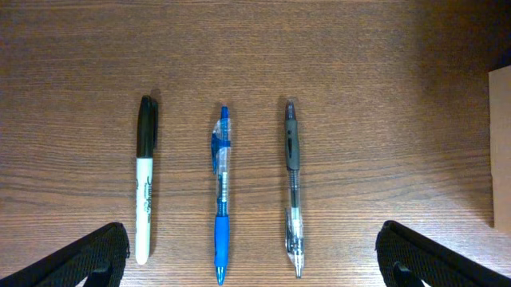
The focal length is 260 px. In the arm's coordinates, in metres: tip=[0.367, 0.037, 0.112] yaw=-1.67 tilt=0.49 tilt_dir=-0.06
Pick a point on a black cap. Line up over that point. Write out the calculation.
Black cap: pixel (148, 112)
Where the gripper would land: (257, 190)
Error right in the picture ≈ -0.089 m
Error up in the picture ≈ 0.063 m
Picture right, in the arm's axes = (cos(yaw), sin(yaw)) = (cos(-1.67), sin(-1.67)) = (-0.099, -0.995)
Picture up, in the arm's axes = (-sin(yaw), cos(yaw)) = (0.995, -0.099)
Move = error right × picture right + error up × picture up = -0.089 × (-0.099, -0.995) + 0.063 × (0.995, -0.099) = (0.071, 0.082) m
Target = tip + move = (0.367, 0.037) + (0.071, 0.082) = (0.438, 0.119) m
Length of the move = √(0.071² + 0.082²) = 0.108 m
Lined up already (within 0.02 m)? 0.108 ≥ 0.02, so no
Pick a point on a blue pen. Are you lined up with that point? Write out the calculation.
Blue pen: pixel (220, 136)
Where the gripper would land: (257, 190)
Error right in the picture ≈ -0.030 m
Error up in the picture ≈ 0.043 m
Picture right, in the arm's axes = (cos(yaw), sin(yaw)) = (cos(-1.67), sin(-1.67)) = (-0.099, -0.995)
Picture up, in the arm's axes = (-sin(yaw), cos(yaw)) = (0.995, -0.099)
Move = error right × picture right + error up × picture up = -0.030 × (-0.099, -0.995) + 0.043 × (0.995, -0.099) = (0.046, 0.026) m
Target = tip + move = (0.367, 0.037) + (0.046, 0.026) = (0.413, 0.063) m
Length of the move = √(0.046² + 0.026²) = 0.053 m
Lined up (within 0.02 m)? 0.053 ≥ 0.02, so no
